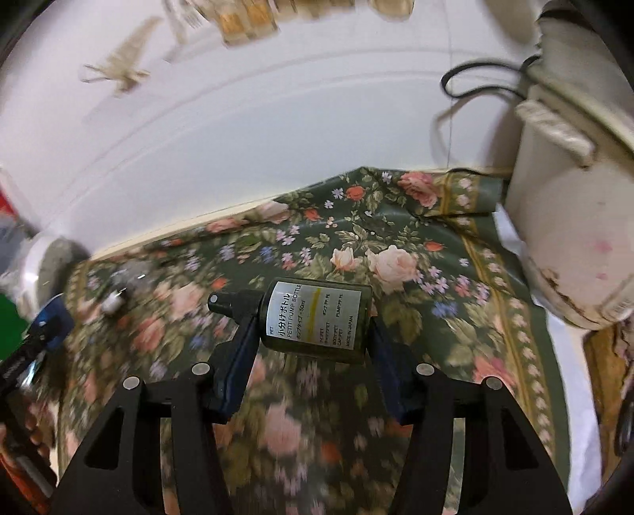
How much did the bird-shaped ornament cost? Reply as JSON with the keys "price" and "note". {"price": null, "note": "The photo doesn't show what the ornament cost, so I can't tell."}
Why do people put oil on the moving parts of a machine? Oil reduces friction, so the parts move smoothly and wear out more slowly.
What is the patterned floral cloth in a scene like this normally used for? Covering and protecting a surface
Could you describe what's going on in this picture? A black two-fingered gripper is holding a small dark bottle with a white label over a dark green floral cloth. Behind the cloth is a white surface with a bird-shaped ornament near the top, and a worn, pale container stands on the right. Some other items are partly visible along the left edge.
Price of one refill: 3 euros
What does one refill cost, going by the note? 3 euros
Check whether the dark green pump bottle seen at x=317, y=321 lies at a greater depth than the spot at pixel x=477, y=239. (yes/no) no
